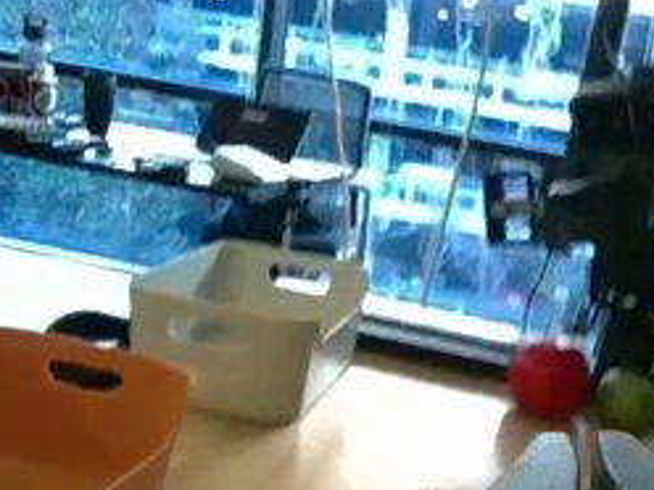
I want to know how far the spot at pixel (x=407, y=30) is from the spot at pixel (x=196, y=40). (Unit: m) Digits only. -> 0.775
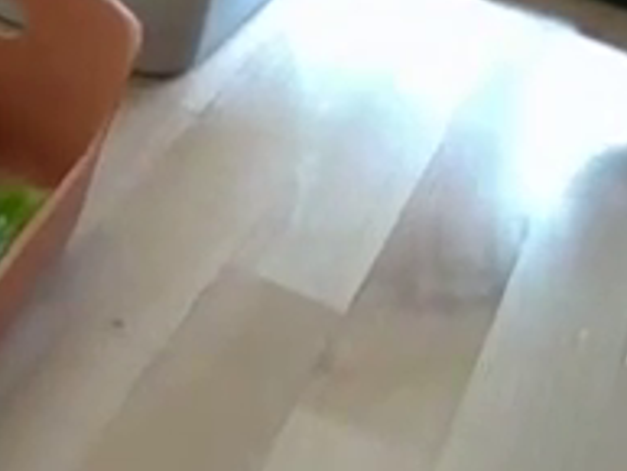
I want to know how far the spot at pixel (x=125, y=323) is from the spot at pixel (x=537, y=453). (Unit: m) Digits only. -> 0.141
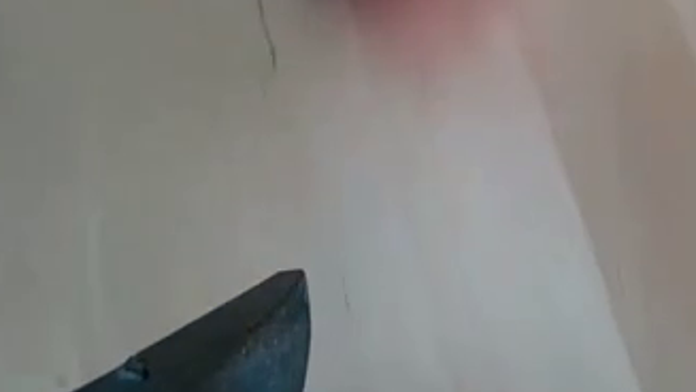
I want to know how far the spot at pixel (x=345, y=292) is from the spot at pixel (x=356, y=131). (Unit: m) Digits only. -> 0.047
